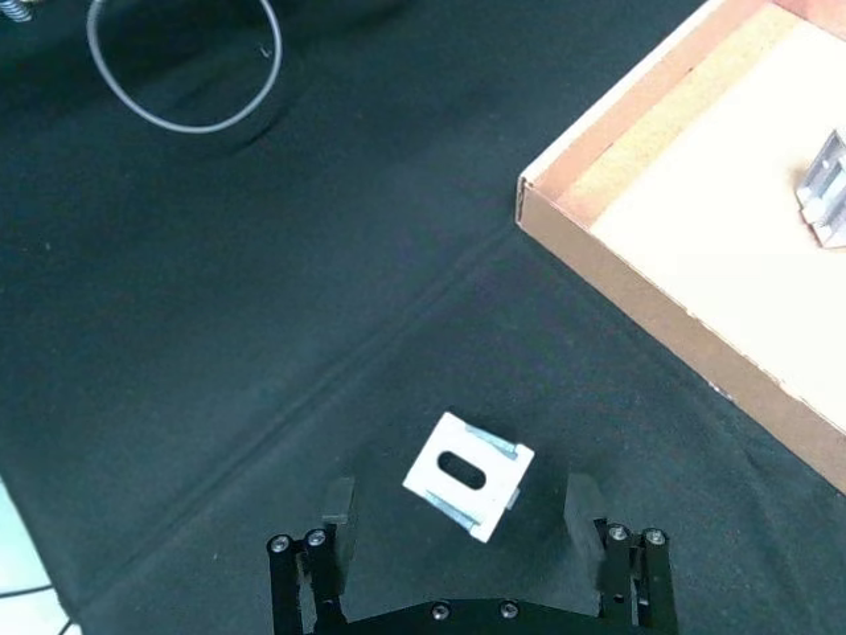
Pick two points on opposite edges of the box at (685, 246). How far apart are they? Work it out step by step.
Actual size ≈ 12.5 cm
Opposite edges: (545, 246), (818, 246)
Apparent size = 818 - 545 = 273 px
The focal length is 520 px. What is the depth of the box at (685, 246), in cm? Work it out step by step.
Distance = focal length × actual size / apparent size = 520 × 12.5 / 273 = 23.8 cm
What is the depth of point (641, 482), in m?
0.212
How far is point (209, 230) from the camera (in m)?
0.268
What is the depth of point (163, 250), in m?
0.266
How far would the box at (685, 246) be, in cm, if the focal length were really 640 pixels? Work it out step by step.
Distance = focal length × actual size / apparent size = 640 × 12.5 / 273 = 29.3 cm
